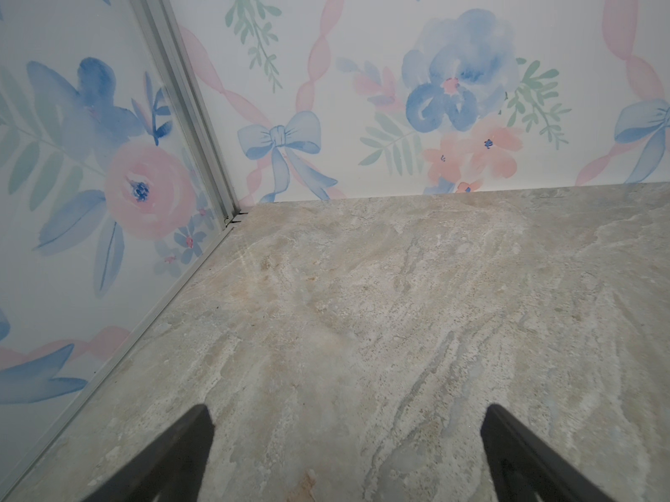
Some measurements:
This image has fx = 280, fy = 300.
Operator: How much distance separates the camera from the spot at (666, 373)?
A. 277 mm
B. 426 mm
C. 180 mm
Robot: C
Operator: Kindly provide the distance between the spot at (441, 297) and the spot at (156, 234).
A. 598 mm
B. 931 mm
C. 247 mm
D. 384 mm
Robot: D
Operator: Please compare the spot at (212, 231) and the spot at (309, 96) and say which is nearer to the camera.
A. the spot at (309, 96)
B. the spot at (212, 231)
Robot: A
Operator: Give me the depth of the spot at (156, 234).
A. 662 mm
B. 409 mm
Robot: B
